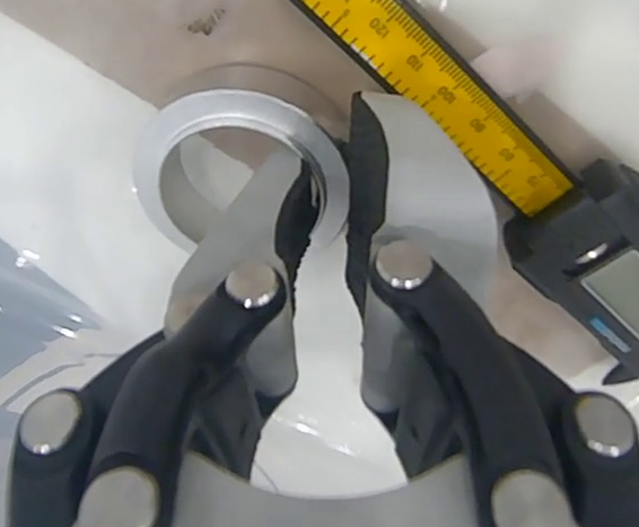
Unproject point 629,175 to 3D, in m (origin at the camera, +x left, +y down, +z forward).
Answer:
(-0.066, -0.018, 0.111)

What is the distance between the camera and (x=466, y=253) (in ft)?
0.31

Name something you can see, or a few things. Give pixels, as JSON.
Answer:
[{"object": "metal ring", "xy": [230, 104]}]

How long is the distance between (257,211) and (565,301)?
0.08 m

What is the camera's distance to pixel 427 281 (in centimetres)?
8.5

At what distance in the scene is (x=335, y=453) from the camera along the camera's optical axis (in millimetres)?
210

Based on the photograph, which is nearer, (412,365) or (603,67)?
(412,365)

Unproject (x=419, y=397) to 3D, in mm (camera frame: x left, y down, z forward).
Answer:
(-15, 19, 85)

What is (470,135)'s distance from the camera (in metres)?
0.11

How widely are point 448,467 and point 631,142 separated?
90 mm

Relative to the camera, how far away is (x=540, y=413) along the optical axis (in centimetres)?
7.2

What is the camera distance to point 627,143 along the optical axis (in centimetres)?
11.8

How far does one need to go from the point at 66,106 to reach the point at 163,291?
0.06m

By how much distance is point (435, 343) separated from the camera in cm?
7.9

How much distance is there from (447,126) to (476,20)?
2.2 centimetres

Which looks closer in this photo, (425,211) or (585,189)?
(425,211)

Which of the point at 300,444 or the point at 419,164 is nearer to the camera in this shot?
the point at 419,164

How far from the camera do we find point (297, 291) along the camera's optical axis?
0.16 metres
